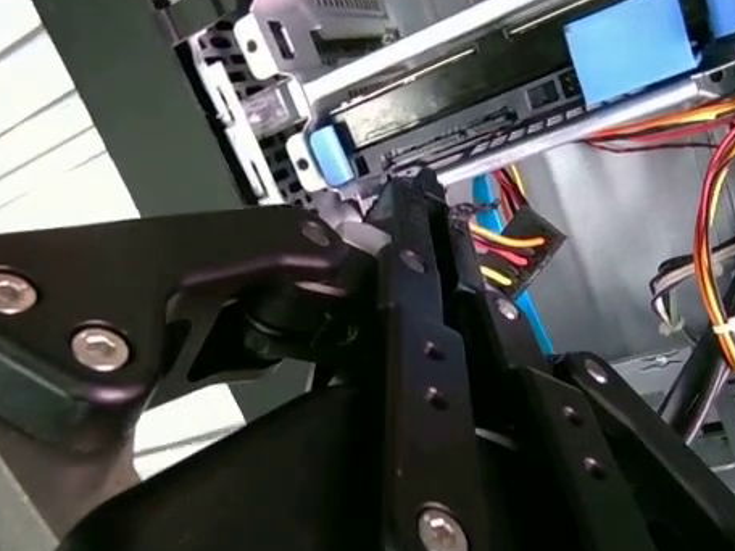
- distance camera point (215, 91)
Give it in centimeters.
- 17.7 centimeters.
- distance camera point (252, 73)
Give it in centimeters.
- 18.2 centimeters.
- distance camera point (36, 237)
Give it in centimeters.
- 8.2 centimeters.
- distance camera point (710, 203)
Give it in centimeters.
- 22.3 centimeters.
- distance camera point (616, 356)
Give it in centimeters.
- 34.4 centimeters.
